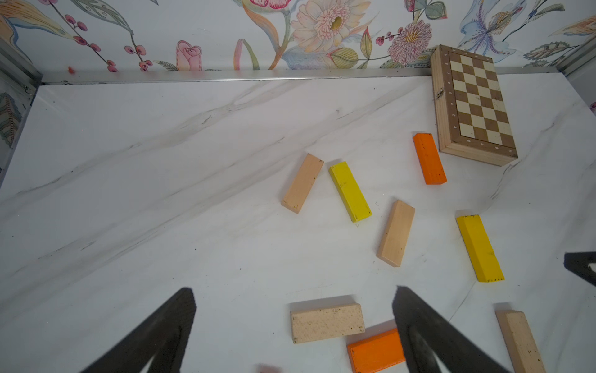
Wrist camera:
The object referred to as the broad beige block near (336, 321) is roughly 88 mm long.
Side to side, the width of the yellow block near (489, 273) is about 36 mm.
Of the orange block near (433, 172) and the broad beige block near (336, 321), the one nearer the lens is the broad beige block.
